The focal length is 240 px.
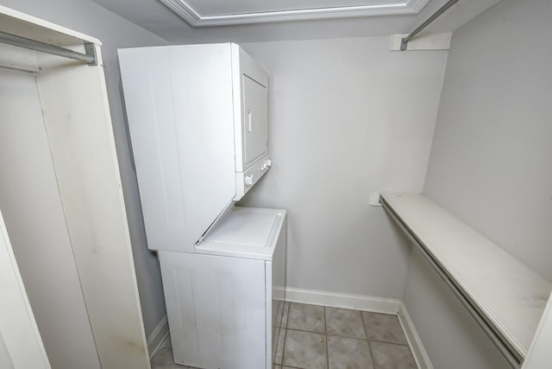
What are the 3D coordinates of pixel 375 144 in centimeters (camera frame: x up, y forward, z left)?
(29, 173, -73)

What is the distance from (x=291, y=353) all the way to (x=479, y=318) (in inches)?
52.2

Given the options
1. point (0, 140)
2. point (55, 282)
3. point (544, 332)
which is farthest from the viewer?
point (55, 282)

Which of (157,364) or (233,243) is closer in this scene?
(233,243)

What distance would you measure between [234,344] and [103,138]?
51.4 inches

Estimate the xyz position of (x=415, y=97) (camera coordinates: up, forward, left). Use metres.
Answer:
(0.59, 1.61, -0.95)

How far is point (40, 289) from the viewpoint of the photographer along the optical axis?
100 cm

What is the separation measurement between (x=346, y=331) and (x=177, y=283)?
134 cm

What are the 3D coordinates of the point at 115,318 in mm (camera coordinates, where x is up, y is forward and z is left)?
(-654, 1154, 787)

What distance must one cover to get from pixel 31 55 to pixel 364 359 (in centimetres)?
239

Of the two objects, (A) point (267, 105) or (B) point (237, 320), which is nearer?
(B) point (237, 320)

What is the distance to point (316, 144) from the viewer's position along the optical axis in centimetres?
179

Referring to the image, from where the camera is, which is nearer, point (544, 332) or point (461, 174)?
point (544, 332)

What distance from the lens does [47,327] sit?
1045 millimetres

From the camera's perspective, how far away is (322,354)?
5.44 feet

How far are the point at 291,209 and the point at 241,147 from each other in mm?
969

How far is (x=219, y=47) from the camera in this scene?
0.99 metres

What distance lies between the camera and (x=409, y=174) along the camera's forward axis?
1.74 m

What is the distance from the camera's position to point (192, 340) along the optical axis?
58.3 inches

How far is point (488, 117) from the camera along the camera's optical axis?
1.14 meters

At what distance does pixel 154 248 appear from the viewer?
4.41 ft

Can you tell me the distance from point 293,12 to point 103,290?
1693mm

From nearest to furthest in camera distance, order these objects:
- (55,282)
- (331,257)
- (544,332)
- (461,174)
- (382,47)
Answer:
(544,332) < (55,282) < (461,174) < (382,47) < (331,257)
